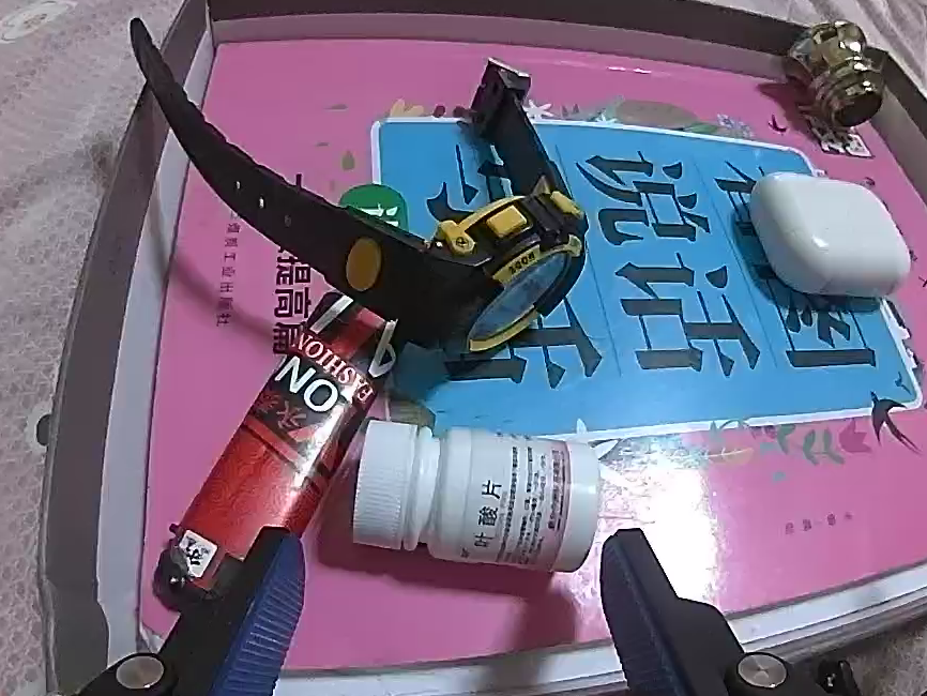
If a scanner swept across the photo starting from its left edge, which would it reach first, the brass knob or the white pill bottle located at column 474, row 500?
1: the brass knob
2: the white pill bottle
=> 2
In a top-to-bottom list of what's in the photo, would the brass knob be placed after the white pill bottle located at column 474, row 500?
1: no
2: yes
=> 1
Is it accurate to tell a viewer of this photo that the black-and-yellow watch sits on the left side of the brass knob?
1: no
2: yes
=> 2
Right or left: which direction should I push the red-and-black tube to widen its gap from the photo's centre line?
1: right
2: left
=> 2
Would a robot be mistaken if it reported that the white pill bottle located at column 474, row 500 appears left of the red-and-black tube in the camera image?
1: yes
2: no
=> 1
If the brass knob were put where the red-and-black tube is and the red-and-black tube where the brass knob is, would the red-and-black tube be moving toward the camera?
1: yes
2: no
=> 2
